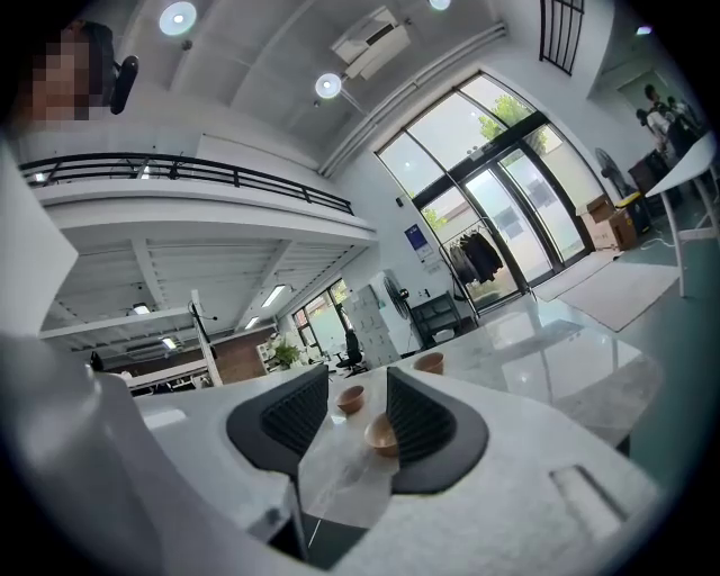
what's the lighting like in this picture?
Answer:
bright, with daylight and ceiling lights
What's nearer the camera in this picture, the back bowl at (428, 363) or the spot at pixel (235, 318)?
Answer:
the back bowl at (428, 363)
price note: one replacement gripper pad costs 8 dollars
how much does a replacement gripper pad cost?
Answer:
it costs 8 dollars.
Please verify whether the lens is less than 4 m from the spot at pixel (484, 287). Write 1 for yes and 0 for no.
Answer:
1
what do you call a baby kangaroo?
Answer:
a joey
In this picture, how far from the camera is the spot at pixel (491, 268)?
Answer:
2.27 m
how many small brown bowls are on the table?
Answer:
there are three small brown bowls.
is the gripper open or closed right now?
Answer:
the gripper is open.
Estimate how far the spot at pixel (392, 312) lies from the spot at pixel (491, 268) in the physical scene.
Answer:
1.88 m
